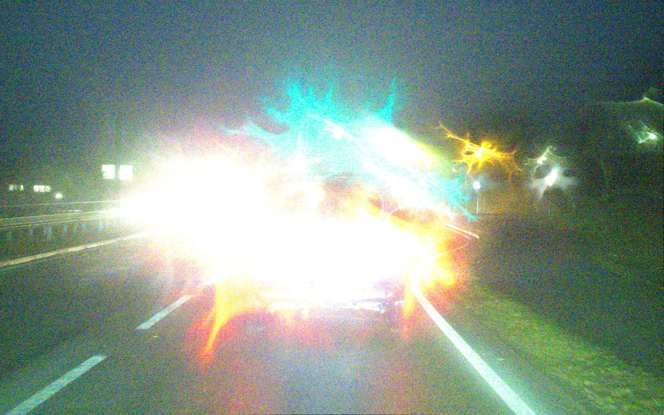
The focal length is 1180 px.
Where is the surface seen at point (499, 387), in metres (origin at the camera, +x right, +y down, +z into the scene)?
(1.35, 1.45, 9.41)

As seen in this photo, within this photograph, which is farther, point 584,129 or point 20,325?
point 584,129

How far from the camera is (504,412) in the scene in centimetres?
834

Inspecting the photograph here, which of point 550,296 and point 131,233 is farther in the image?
point 131,233

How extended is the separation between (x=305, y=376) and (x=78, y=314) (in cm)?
550

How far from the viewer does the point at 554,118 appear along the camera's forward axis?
68675 mm

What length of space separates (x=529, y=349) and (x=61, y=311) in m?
6.37

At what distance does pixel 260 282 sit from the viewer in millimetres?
11807

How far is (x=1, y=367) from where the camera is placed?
404 inches

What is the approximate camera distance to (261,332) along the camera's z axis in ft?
38.7

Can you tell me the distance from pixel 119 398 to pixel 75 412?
0.40 meters

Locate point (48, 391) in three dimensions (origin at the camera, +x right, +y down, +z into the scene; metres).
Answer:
(-2.05, 1.36, 8.65)

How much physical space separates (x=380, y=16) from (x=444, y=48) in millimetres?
4718

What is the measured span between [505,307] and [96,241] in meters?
17.7

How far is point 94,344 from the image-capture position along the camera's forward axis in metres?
11.4

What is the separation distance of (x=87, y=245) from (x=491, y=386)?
21322 mm

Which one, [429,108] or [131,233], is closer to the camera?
[131,233]

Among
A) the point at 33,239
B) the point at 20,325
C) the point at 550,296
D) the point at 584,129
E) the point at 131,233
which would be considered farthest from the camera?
the point at 584,129

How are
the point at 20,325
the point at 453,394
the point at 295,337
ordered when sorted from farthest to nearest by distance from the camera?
the point at 20,325, the point at 295,337, the point at 453,394

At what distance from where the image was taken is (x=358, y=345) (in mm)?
11740

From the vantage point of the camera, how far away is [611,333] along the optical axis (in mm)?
12018

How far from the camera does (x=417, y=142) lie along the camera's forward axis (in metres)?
78.8

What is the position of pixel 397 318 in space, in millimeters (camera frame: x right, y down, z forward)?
(687, 1153, 11966)
